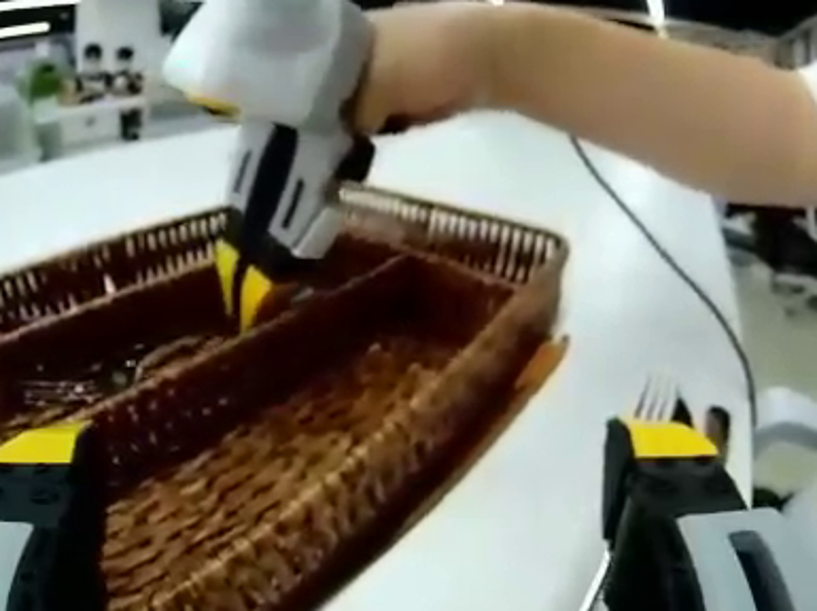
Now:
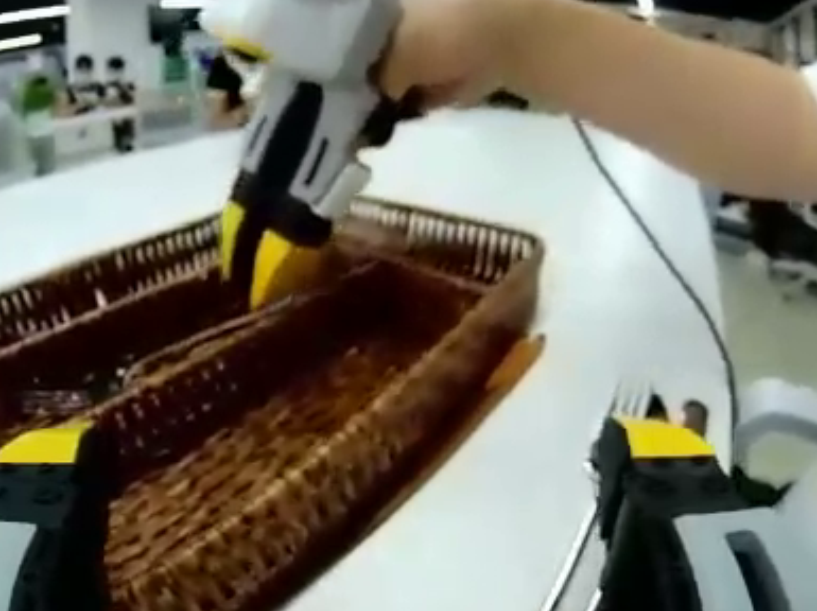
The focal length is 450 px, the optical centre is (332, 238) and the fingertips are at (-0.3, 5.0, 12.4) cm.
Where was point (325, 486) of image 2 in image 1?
[360, 490]
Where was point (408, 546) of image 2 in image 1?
[438, 550]
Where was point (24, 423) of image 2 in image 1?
[25, 414]
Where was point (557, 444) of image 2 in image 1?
[580, 445]
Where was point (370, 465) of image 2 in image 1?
[400, 467]
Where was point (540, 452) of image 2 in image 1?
[565, 454]
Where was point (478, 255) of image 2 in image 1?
[500, 254]
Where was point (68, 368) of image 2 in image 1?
[75, 356]
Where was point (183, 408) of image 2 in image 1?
[198, 402]
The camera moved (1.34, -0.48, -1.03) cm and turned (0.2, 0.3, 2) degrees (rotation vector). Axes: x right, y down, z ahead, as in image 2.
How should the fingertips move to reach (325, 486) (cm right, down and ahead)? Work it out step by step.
In image 1: (360, 490)
Lens distortion: too large to triangulate
Estimated depth ≈ 13.8 cm
Right of the camera ≈ -0.2 cm
Down from the camera ≈ 8.6 cm
Offset = (right, down, depth) - fingertips = (-0.2, 8.6, 13.8) - (-0.3, 5.0, 12.4) = (0.1, 3.6, 1.4) cm
If I closed now, would that point be between the fingertips? no
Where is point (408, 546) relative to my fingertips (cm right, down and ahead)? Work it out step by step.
In image 1: (438, 550)
Lens distortion: too large to triangulate
Estimated depth ≈ 14.5 cm
Right of the camera ≈ 3.0 cm
Down from the camera ≈ 12.1 cm
Offset = (right, down, depth) - fingertips = (3.0, 12.1, 14.5) - (-0.3, 5.0, 12.4) = (3.3, 7.1, 2.1) cm
If I closed now, would that point be between the fingertips? no
